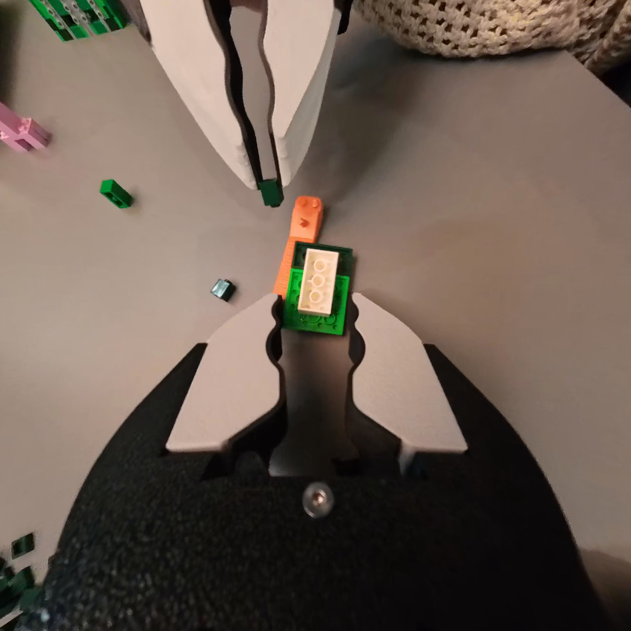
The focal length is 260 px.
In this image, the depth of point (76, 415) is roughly 0.149 m.
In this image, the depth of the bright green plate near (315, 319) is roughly 0.138 m.
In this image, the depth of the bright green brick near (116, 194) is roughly 0.178 m.
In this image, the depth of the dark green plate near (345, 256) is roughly 0.147 m.
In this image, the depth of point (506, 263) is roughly 0.142 m.
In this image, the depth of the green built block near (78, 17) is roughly 0.245 m.
